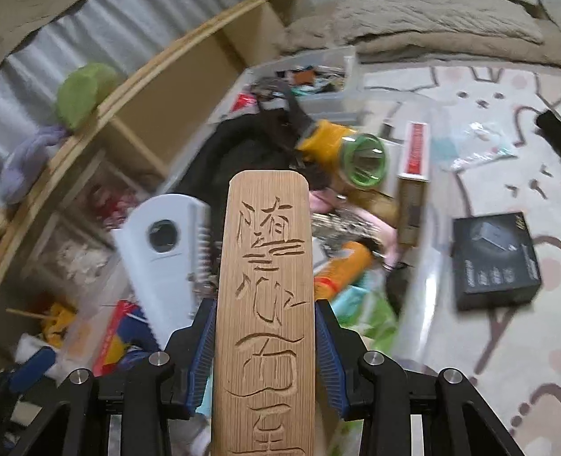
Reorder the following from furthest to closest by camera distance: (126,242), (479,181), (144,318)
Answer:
1. (479,181)
2. (144,318)
3. (126,242)

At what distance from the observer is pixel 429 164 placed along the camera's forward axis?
15.8 cm

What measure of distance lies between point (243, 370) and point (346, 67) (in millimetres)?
659

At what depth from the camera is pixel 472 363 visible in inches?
8.42

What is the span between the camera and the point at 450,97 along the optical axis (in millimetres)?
459

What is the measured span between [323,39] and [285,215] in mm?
830

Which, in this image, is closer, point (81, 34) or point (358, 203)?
point (358, 203)

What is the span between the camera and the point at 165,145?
2.578 ft

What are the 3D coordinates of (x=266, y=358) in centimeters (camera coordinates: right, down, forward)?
(-0.5, 5.2, 10.2)

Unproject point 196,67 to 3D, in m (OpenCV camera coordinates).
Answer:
(-0.298, -0.587, 0.849)

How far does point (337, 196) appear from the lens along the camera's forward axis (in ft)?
0.837

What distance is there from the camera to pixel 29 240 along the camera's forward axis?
1.260 feet

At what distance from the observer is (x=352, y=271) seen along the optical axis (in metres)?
0.178

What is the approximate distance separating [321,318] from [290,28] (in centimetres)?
99.5

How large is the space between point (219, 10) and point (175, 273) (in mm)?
1228

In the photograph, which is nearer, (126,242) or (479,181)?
(126,242)

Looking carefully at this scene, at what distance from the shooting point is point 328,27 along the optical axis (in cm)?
68.3
